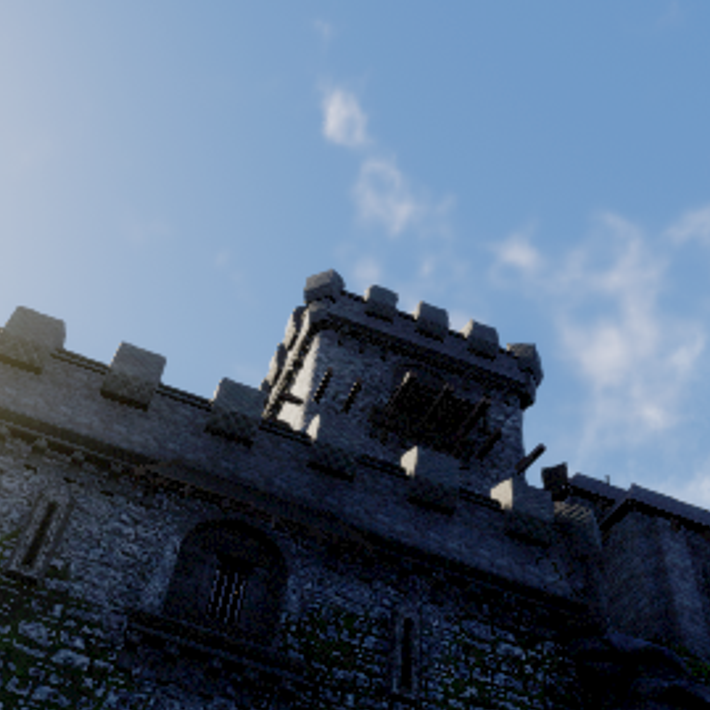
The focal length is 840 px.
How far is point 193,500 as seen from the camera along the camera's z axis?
21.4 metres

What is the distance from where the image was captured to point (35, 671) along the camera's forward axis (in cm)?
1662

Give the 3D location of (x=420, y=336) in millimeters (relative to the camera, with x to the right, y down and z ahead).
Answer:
(2777, -587, 39294)

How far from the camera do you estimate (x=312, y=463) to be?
2311cm

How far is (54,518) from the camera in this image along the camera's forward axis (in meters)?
19.2

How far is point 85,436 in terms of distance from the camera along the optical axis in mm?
20959

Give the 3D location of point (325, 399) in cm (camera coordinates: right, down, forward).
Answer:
(-136, 204, 3452)

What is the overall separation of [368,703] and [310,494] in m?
5.67

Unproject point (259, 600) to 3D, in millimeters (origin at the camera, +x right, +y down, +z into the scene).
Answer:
(-2437, 6215, 20462)

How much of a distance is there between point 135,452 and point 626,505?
15.6m

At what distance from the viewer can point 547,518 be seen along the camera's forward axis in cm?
2469

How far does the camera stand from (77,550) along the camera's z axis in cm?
1903

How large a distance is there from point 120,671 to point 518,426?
24.3 metres

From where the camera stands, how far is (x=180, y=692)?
17.6m

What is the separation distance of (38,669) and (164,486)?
17.3 ft

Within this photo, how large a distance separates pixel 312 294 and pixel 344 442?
16012 millimetres

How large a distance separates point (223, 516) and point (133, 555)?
2.69 metres

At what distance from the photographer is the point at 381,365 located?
123ft
